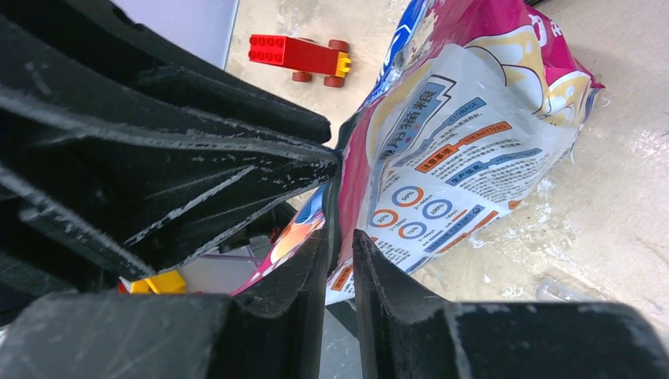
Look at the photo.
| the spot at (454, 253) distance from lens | 43 cm |
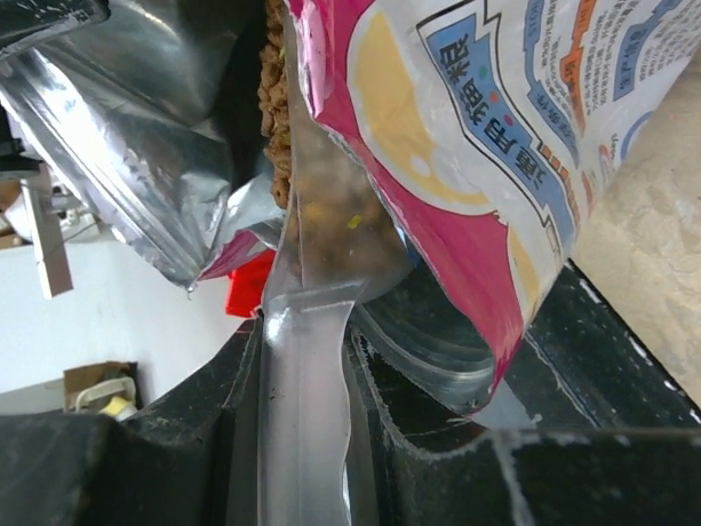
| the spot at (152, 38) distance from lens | 18 cm |
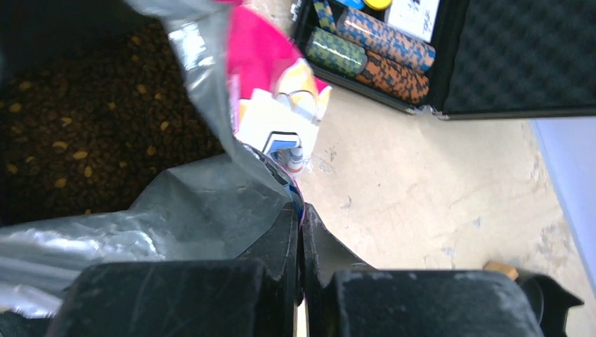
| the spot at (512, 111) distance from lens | 35 cm |
